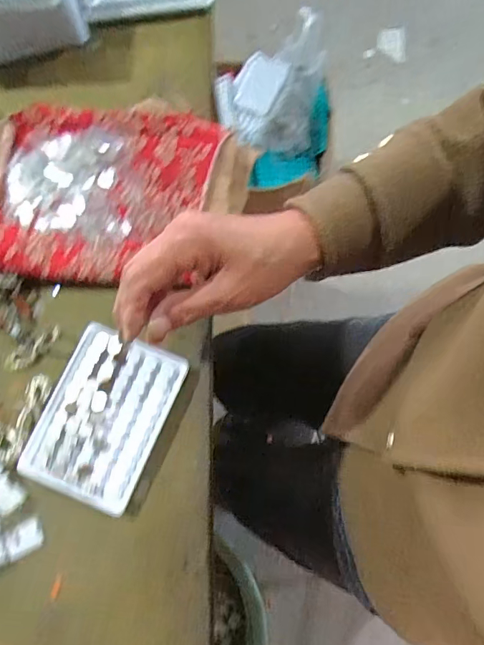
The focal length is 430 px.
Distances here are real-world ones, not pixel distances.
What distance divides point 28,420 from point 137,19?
0.407 m

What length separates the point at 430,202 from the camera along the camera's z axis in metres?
0.298

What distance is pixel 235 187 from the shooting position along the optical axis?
16.10 inches

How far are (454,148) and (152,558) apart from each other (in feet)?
1.225

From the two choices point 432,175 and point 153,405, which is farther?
point 153,405

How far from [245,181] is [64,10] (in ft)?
0.710

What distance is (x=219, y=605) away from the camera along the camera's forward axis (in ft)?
2.642

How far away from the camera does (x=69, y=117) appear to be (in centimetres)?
42.5

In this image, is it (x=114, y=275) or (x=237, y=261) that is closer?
(x=237, y=261)

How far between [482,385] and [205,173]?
290mm

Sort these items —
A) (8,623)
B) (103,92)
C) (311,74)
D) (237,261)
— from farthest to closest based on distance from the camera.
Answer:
(311,74), (103,92), (8,623), (237,261)

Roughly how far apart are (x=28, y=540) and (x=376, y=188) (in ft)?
1.201

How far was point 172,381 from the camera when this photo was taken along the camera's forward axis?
35.7cm

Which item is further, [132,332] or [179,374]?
[179,374]

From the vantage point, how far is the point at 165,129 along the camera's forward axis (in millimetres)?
415

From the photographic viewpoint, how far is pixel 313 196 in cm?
29.9

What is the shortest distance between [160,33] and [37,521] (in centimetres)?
48.4

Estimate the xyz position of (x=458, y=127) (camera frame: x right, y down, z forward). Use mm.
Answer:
(150, -132, 306)

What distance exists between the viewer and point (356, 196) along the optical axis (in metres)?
0.287

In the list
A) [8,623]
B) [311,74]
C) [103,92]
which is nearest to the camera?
[8,623]

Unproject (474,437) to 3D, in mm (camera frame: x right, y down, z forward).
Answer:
(123, 61, 216)

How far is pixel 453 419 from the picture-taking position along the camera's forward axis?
22.7 centimetres

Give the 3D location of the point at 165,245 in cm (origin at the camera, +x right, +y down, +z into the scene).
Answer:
(-4.4, -4.3, 26.2)
